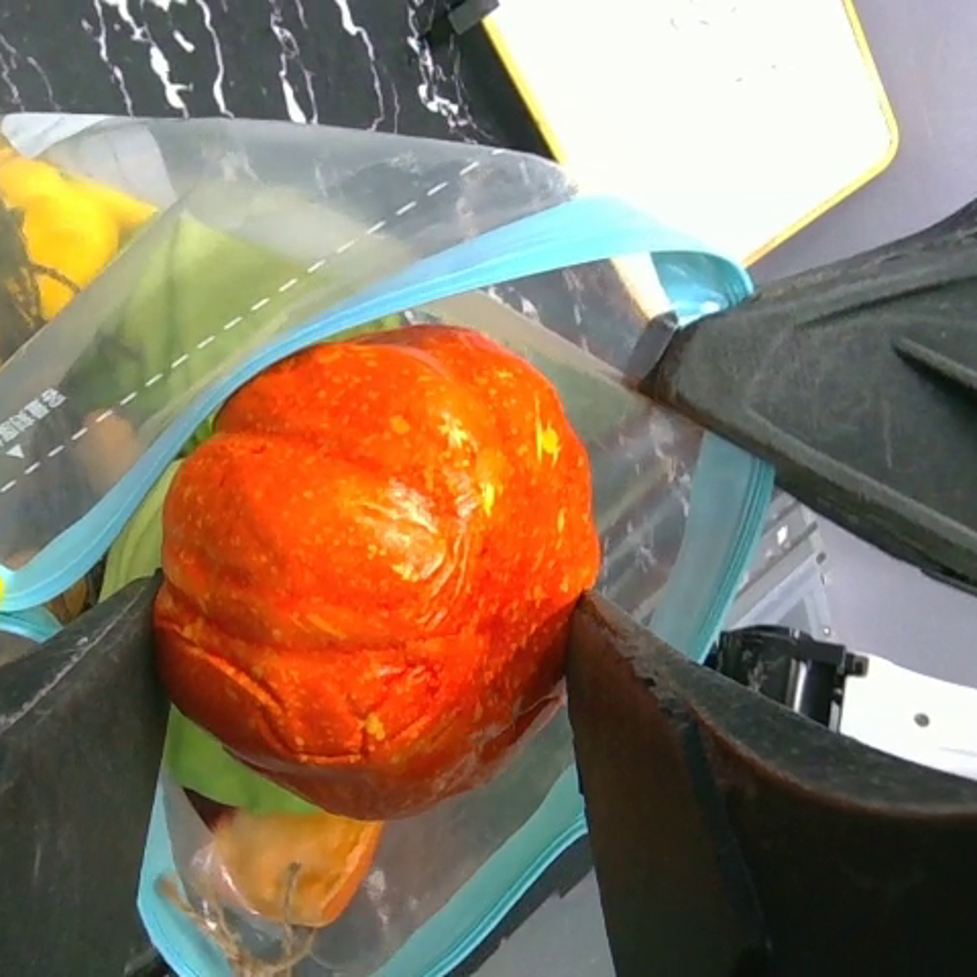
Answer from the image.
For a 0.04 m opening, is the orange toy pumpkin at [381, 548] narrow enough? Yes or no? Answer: No.
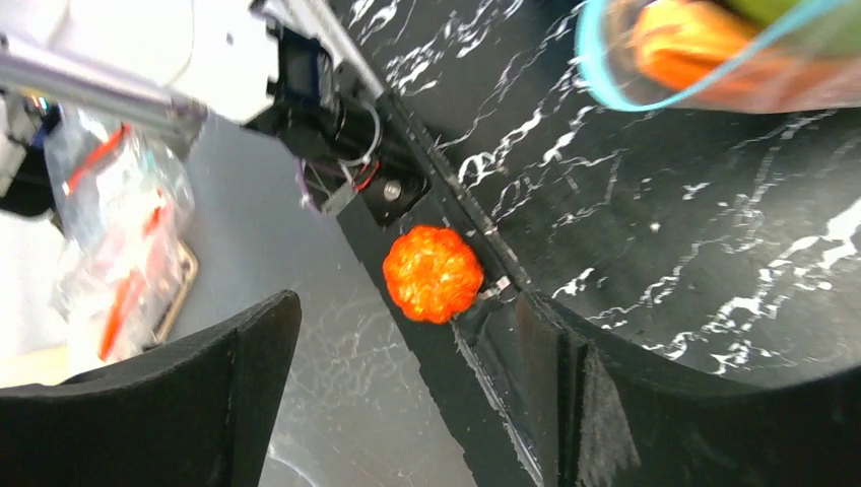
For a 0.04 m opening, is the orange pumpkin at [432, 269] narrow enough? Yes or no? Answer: No.
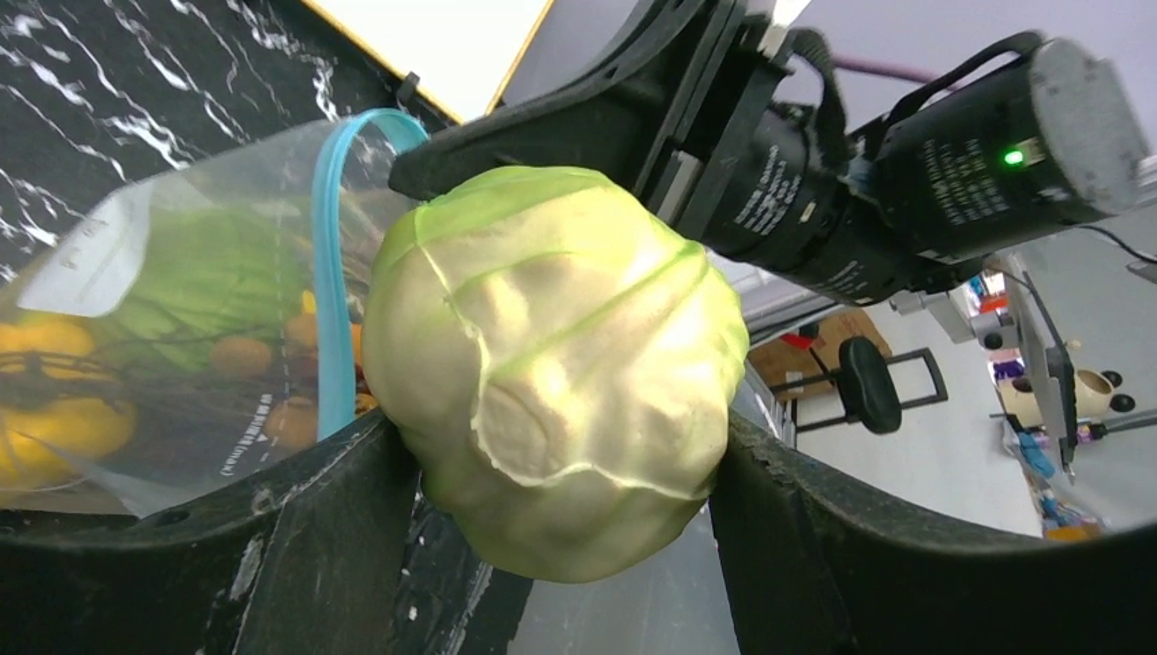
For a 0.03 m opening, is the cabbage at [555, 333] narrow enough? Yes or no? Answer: No.
